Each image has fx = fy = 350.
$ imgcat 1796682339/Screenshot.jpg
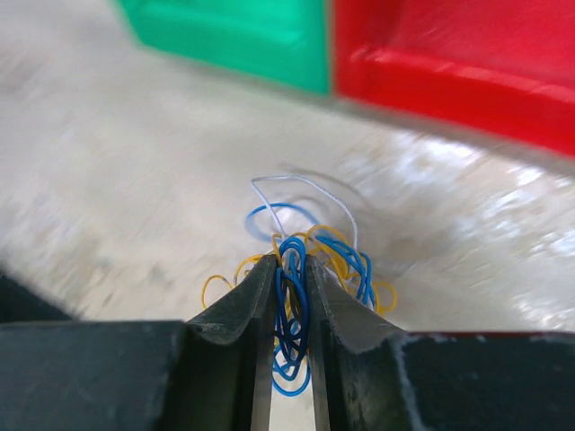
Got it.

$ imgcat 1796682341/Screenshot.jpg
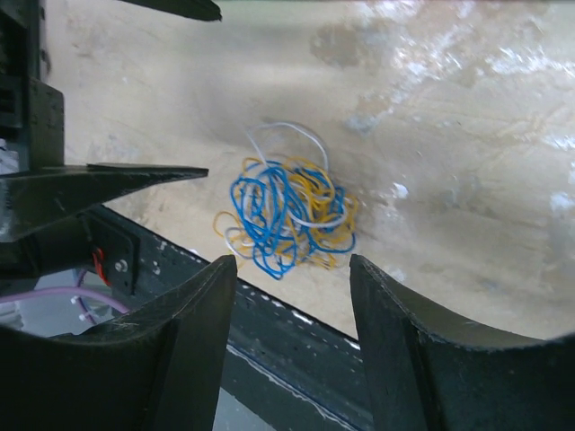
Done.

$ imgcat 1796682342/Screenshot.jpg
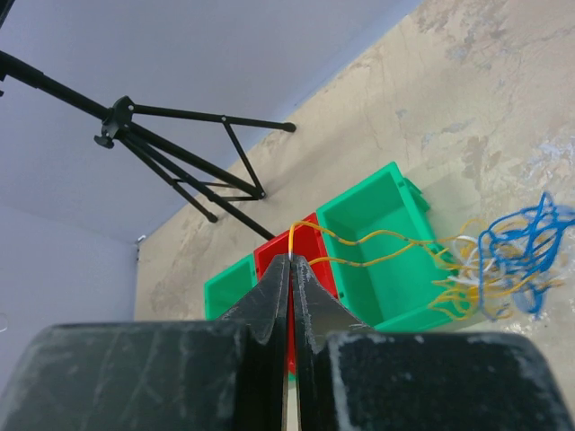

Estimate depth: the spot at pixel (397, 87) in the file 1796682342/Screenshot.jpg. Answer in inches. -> 21.8 inches
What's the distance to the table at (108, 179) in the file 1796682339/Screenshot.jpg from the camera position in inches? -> 10.3 inches
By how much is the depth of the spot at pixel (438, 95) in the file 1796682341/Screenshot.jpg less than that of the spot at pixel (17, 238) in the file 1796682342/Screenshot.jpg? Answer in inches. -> 24.9 inches
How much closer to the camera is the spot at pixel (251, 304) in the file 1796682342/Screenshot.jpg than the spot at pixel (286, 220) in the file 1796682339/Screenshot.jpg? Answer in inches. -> 4.7 inches
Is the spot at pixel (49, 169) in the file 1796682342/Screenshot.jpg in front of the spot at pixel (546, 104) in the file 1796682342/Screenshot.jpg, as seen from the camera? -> No
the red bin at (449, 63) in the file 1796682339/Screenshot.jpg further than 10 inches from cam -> No
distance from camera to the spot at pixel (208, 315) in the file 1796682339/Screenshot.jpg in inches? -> 3.3 inches
